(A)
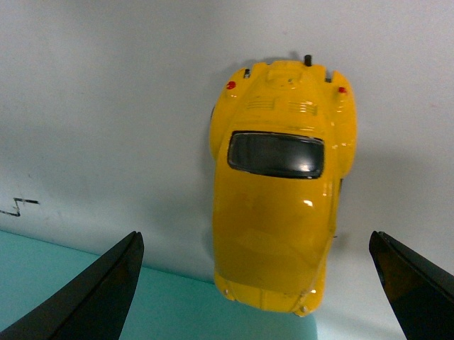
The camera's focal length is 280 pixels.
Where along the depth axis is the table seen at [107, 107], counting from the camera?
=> 11.9 cm.
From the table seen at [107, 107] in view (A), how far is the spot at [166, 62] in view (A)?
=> 3.5 cm.
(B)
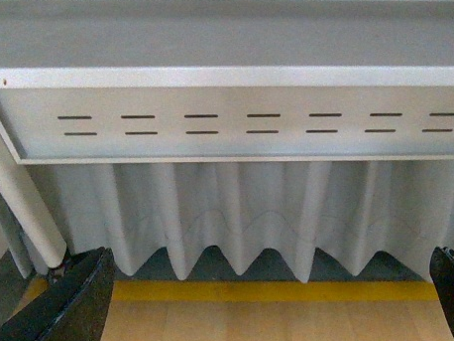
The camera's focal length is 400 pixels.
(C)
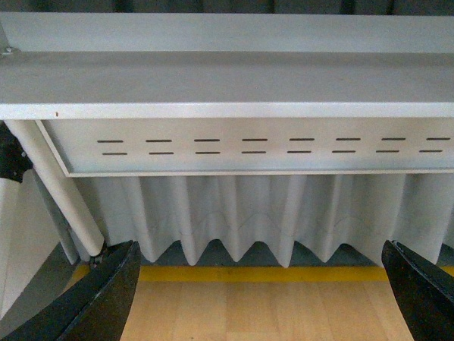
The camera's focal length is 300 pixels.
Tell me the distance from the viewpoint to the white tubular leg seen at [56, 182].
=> 56.4 cm.
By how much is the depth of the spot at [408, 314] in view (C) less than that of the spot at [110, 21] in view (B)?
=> 39.6 cm.
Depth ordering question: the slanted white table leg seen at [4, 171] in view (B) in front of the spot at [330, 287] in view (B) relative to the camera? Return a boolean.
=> True
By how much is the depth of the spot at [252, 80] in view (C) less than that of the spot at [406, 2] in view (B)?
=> 10.8 cm.
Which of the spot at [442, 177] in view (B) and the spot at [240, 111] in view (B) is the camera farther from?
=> The spot at [442, 177] in view (B).
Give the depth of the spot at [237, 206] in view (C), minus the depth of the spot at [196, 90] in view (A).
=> 61.0 cm.
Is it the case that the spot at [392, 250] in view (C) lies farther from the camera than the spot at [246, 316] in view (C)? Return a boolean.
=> False
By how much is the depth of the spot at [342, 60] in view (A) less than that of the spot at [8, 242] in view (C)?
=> 38.5 cm.
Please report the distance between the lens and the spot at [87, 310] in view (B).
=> 8.5 cm.
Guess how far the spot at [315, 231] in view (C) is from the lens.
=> 80.3 cm.
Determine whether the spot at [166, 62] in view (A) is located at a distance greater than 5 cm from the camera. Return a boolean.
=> True
